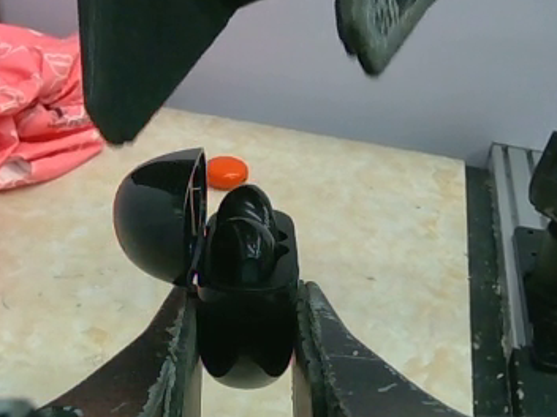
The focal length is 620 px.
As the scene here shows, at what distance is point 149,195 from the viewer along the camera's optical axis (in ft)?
0.39

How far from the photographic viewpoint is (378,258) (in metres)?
0.58

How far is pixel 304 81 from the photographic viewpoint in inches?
32.37

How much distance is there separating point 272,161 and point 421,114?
221mm

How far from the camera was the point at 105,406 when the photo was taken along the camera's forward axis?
76 mm

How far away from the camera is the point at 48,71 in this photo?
0.67m

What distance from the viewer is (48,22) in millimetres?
871

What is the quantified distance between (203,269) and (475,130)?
740 millimetres

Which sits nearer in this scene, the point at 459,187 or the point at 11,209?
the point at 11,209

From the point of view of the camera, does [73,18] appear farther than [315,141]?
Yes

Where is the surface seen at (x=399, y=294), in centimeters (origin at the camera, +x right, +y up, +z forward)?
(10.3, -7.4, 53.4)

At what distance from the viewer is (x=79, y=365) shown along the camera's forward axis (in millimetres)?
428

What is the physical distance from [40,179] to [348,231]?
320mm

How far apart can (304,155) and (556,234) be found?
31.5cm

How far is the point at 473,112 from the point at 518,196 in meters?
0.15

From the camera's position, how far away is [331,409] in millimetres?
80

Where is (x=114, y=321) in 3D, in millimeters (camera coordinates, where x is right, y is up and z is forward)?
(-126, -87, 469)

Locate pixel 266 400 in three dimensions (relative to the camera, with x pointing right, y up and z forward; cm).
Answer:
(-0.8, -13.1, 42.1)

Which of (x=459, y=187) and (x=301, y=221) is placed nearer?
(x=301, y=221)

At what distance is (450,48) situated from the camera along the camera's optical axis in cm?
76.2

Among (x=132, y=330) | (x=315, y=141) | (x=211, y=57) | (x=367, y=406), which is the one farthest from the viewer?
(x=211, y=57)

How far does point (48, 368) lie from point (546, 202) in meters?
0.39

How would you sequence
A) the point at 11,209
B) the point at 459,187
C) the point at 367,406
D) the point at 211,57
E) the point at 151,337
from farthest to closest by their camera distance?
the point at 211,57 → the point at 459,187 → the point at 11,209 → the point at 151,337 → the point at 367,406
